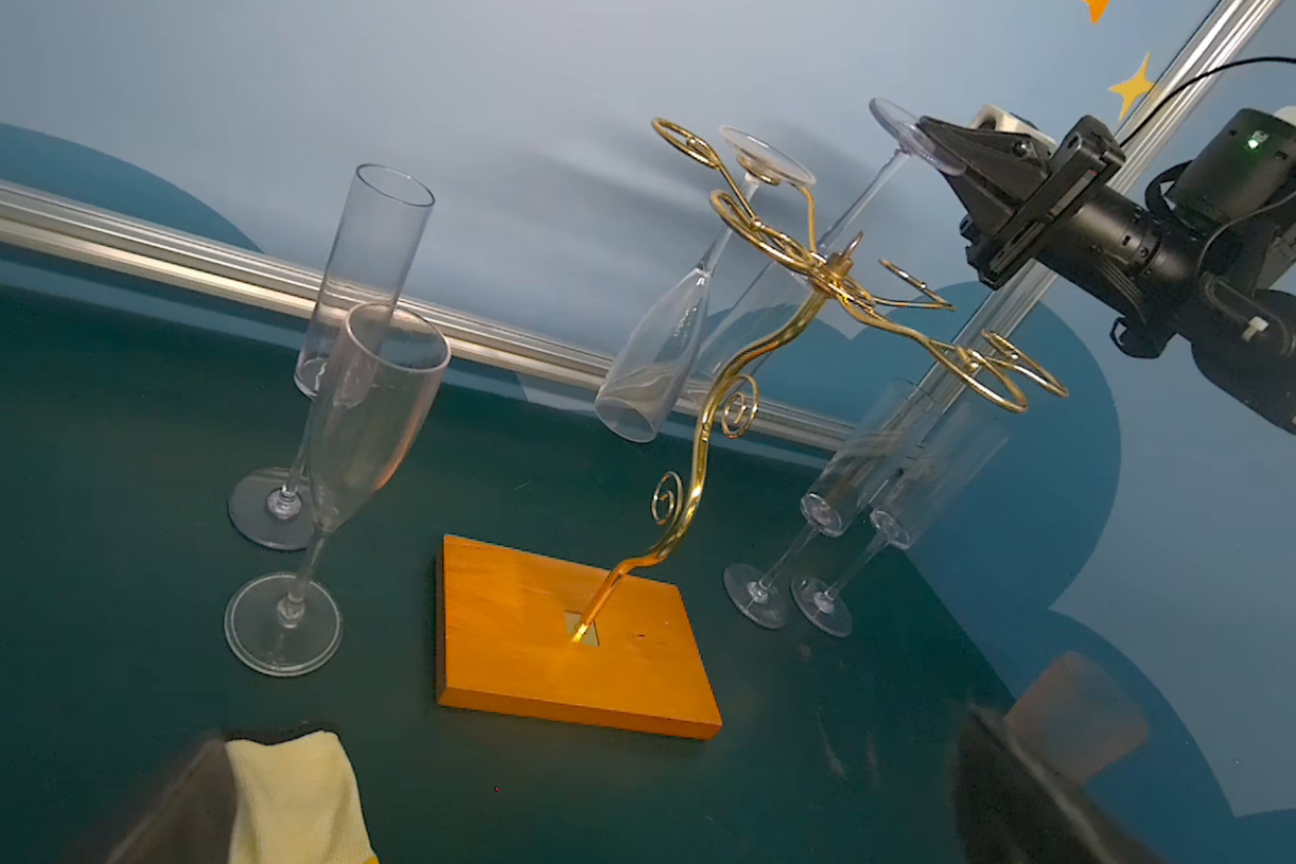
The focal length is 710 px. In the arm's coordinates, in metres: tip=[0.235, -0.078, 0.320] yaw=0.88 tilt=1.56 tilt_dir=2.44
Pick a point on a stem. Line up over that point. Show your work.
Stem: pixel (295, 596)
Spot straight below the gripper: below the image
Error right in the image ≈ -0.042 m
Error up in the image ≈ 0.243 m
Image right, in the arm's axes = (cos(yaw), sin(yaw)) = (cos(0.88), sin(0.88)) = (0.637, 0.771)
Image up, in the arm's axes = (-sin(yaw), cos(yaw)) = (-0.771, 0.637)
Move = error right × image right + error up × image up = -0.042 × (0.637, 0.771) + 0.243 × (-0.771, 0.637) = (-0.214, 0.122) m
Goal = tip + move = (0.235, -0.078) + (-0.214, 0.122) = (0.021, 0.044) m
Length of the move = √((-0.214)² + 0.122²) = 0.246 m
Lined up before moving (within 0.02 m)? 0.246 ≥ 0.02, so no
